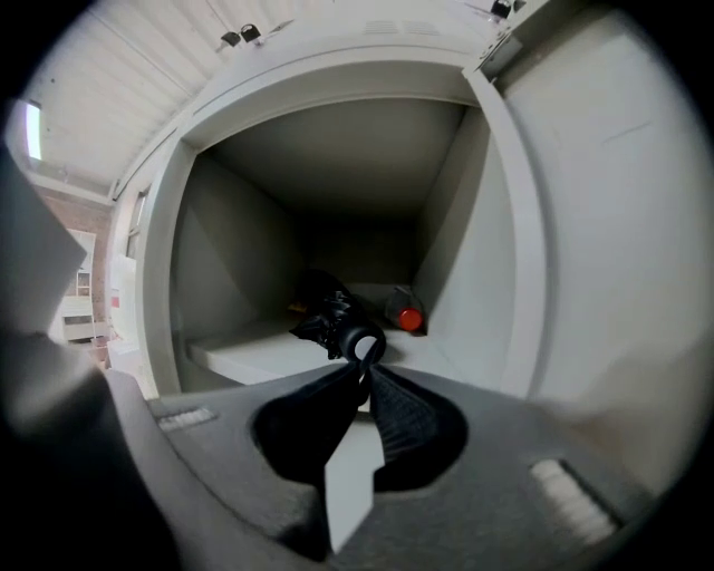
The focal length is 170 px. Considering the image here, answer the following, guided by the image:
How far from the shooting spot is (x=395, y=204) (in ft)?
0.972

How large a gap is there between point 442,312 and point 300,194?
0.939 feet

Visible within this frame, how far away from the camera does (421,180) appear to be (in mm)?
211

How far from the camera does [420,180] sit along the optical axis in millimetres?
211

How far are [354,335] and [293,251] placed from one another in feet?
1.045

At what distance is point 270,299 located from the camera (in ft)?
1.029

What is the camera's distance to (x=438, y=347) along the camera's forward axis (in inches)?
7.65

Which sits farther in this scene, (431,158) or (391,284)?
(391,284)

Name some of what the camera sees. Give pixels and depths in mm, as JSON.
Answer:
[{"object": "small red-capped bottle", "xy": [408, 318], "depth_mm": 229}, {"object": "black folded umbrella", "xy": [328, 316], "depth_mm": 185}]

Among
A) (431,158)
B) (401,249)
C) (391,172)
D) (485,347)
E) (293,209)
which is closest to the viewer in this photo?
(485,347)

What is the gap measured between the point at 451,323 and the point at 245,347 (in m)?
0.231

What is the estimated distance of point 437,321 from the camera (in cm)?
20.7

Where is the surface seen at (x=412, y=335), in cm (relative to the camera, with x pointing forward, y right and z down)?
(25.6, 8.5, 8.4)

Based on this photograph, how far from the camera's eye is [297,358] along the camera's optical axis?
0.160 meters

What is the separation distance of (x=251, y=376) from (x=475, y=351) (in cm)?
18.7

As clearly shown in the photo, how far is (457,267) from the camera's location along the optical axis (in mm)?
156

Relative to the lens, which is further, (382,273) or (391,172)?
(382,273)

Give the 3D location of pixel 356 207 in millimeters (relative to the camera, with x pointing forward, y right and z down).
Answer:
(322, -5, -149)
